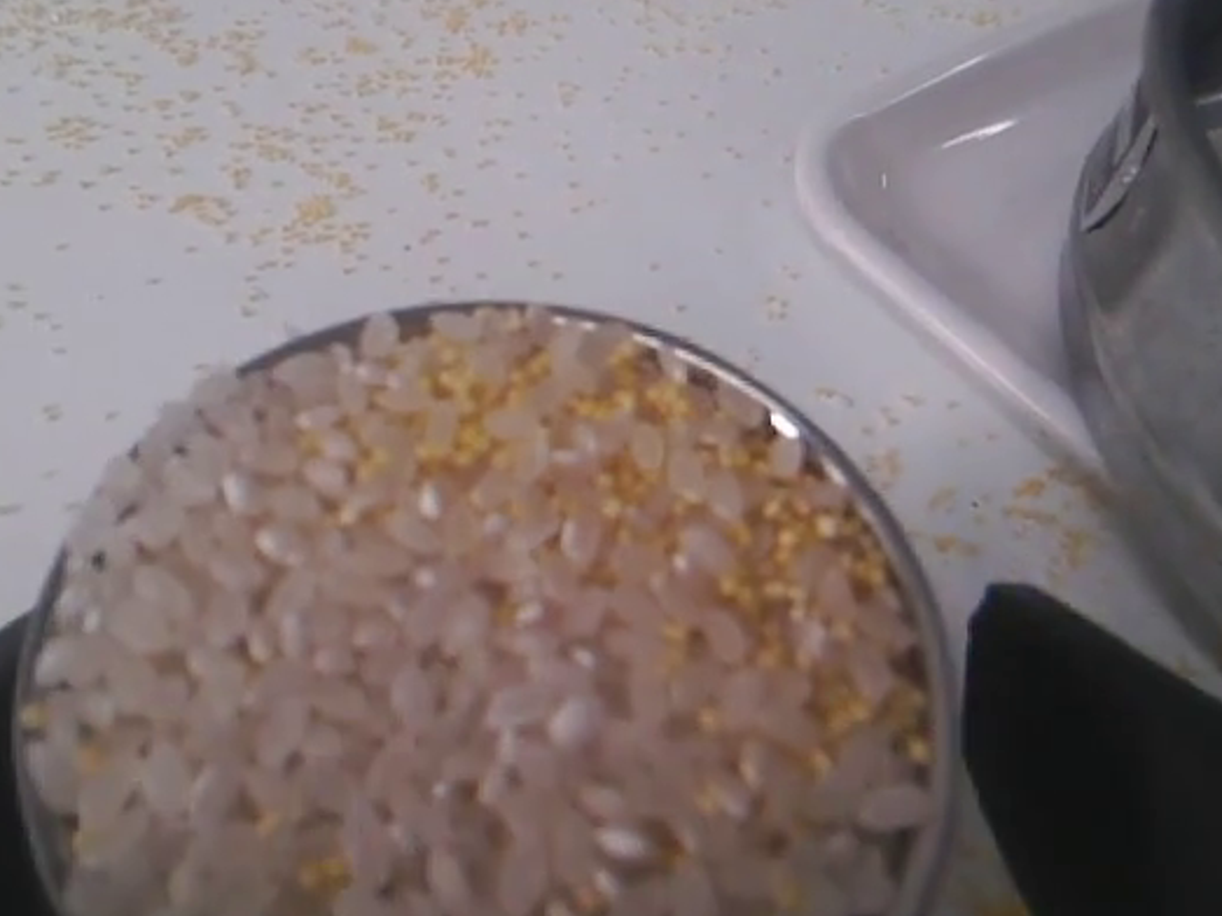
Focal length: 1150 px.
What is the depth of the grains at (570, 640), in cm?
8.3
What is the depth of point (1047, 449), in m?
0.198
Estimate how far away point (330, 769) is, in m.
0.078
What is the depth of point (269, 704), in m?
0.080
